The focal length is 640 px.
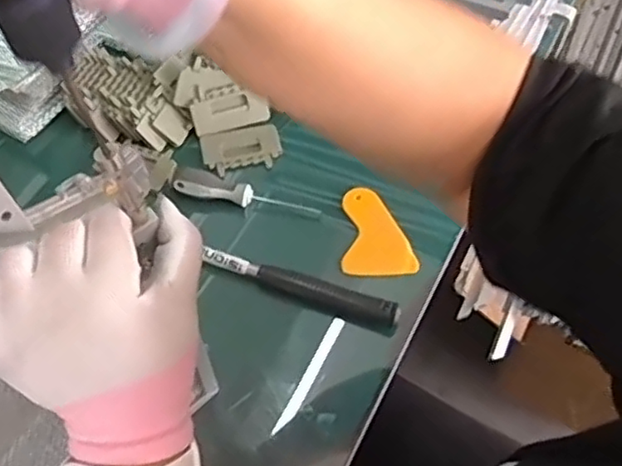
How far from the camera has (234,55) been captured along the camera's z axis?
26.3cm

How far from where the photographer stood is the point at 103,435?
308 mm

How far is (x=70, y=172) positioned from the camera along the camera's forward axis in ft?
2.52

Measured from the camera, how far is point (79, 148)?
2.465 feet

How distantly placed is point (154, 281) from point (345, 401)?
0.60 metres

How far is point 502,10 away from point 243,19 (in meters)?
0.47

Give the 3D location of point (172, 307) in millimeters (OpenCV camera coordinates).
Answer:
(-70, 37, 312)

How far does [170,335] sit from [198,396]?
0.24 m

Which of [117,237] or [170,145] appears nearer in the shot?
[117,237]

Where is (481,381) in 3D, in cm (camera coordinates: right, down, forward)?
(30.0, 26.7, 120.6)

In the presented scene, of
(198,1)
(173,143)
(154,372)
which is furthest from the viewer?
(173,143)

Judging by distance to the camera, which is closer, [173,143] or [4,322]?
[4,322]

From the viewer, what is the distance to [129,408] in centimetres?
30.3

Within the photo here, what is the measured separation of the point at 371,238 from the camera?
0.61 meters

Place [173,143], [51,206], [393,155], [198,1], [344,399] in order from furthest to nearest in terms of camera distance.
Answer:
[344,399] > [173,143] > [393,155] > [51,206] > [198,1]

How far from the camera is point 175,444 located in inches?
12.67

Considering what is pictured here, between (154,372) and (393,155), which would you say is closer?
(154,372)

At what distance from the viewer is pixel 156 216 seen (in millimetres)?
320

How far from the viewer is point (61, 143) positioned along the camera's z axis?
73.7 cm

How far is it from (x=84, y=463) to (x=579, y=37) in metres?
1.04

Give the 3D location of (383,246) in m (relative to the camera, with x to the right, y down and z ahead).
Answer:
(0.066, 0.012, 0.617)

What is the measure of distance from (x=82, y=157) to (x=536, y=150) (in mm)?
594

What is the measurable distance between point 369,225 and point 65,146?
38.6 cm
